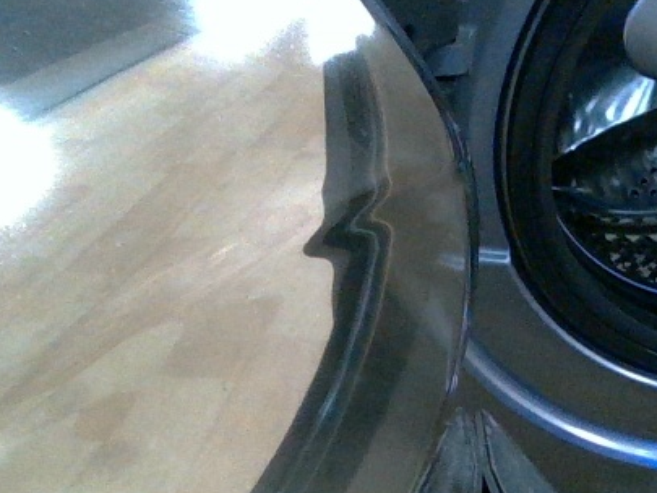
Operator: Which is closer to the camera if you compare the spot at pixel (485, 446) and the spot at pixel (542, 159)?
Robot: The spot at pixel (485, 446).
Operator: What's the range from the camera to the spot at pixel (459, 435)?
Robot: Approximately 87mm.
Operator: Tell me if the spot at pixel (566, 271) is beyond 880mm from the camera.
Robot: No.
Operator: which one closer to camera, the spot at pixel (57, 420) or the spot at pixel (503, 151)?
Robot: The spot at pixel (57, 420).
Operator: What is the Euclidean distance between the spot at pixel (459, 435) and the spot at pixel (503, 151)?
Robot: Approximately 346mm.
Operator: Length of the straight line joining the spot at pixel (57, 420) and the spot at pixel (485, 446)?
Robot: Approximately 156mm.
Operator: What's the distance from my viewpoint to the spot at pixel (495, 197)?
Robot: Approximately 433mm.
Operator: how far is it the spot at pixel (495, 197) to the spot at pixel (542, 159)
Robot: Approximately 39mm.
